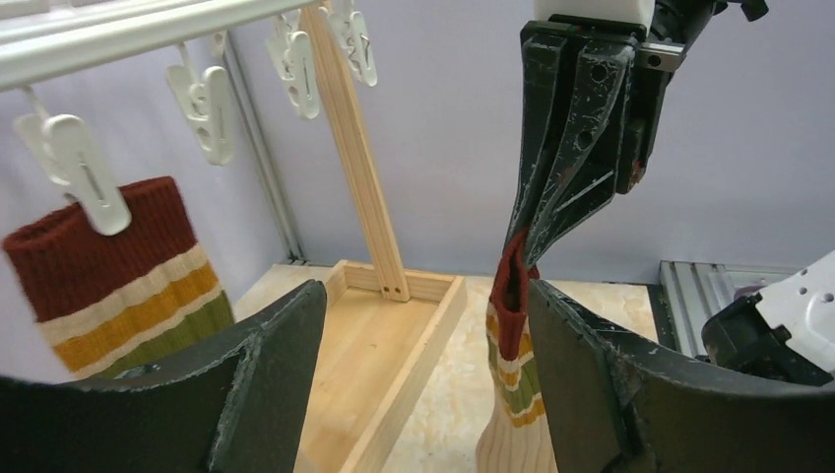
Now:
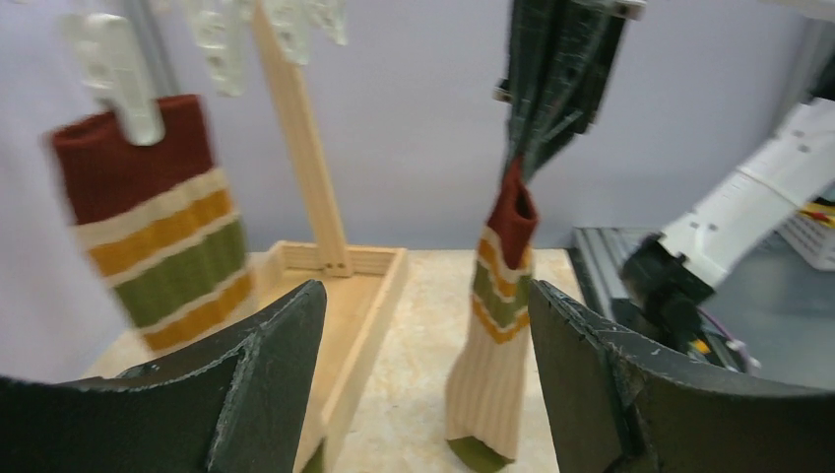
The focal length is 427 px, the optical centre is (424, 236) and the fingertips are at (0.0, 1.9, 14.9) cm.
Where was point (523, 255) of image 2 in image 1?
[518, 345]
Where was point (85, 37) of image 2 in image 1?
[42, 139]
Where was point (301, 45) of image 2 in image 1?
[310, 98]
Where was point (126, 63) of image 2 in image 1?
[84, 158]
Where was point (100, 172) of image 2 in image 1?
[61, 268]
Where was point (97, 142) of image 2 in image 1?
[55, 240]
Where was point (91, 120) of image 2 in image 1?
[50, 217]
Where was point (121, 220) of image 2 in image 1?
[89, 311]
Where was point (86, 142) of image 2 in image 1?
[42, 242]
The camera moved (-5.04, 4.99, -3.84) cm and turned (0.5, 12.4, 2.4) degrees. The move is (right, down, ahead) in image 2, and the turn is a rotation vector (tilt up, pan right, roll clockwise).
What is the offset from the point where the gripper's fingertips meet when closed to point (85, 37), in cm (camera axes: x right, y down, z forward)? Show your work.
In image 1: (42, 139)
Lens distortion: small
Corrected for the turn = (42, 139) rotated by (-0.5, -12.4, -2.4) degrees = (-172, 140)
Parallax in x = -172 − 85 = -257 px
Pixels from centre = -172 − 424 = -596 px
Depth = (focal length × move right − pixels from centre × move ahead) ÷ parallax = (427 × (-5.04) − (-596) × (-3.84)) ÷ (-257) = (-2152.08 − 2288.64) ÷ (-257) = -4440.72 ÷ (-257) = 17.3 cm
Right of the camera ≈ -14.0 cm
Down from the camera ≈ -8.2 cm
Offset = (right, down, depth) − fingertips = (-14.0, -8.2, 17.3) − (0.0, 1.9, 14.9) = (-14.0, -10.1, 2.4) cm
Is that point where the fingertips would close? no
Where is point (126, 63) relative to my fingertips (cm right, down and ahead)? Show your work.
In image 1: (84, 158)
Lens distortion: small
Corrected for the turn = (84, 158) rotated by (-0.5, -12.4, -2.4) degrees = (-105, 163)
Parallax in x = -105 − 126 = -231 px
Pixels from centre = -105 − 424 = -529 px
Depth = (focal length × move right − pixels from centre × move ahead) ÷ parallax = (427 × (-5.04) − (-529) × (-3.84)) ÷ (-231) = (-2152.08 − 2031.36) ÷ (-231) = -4183.44 ÷ (-231) = 18.1 cm
Right of the camera ≈ -12.8 cm
Down from the camera ≈ -7.4 cm
Offset = (right, down, depth) − fingertips = (-12.8, -7.4, 18.1) − (0.0, 1.9, 14.9) = (-12.8, -9.3, 3.2) cm
Is that point where the fingertips would close? no
